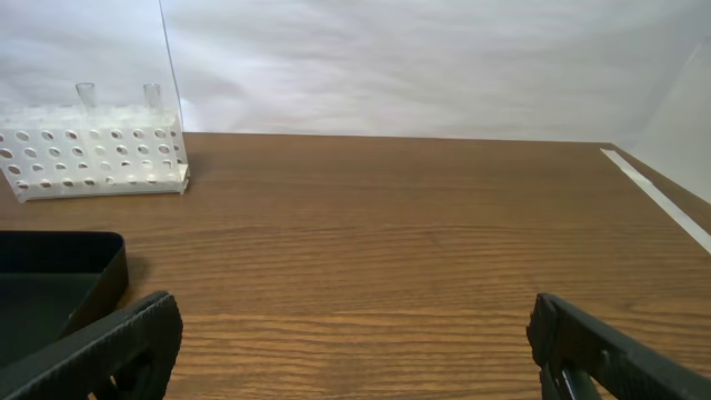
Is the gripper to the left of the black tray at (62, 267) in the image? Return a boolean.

false

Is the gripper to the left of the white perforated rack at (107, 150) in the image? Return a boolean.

false

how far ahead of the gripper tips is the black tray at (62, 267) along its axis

15.0 cm ahead.

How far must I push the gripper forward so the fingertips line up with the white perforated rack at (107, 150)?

28.5 cm along the approach axis.

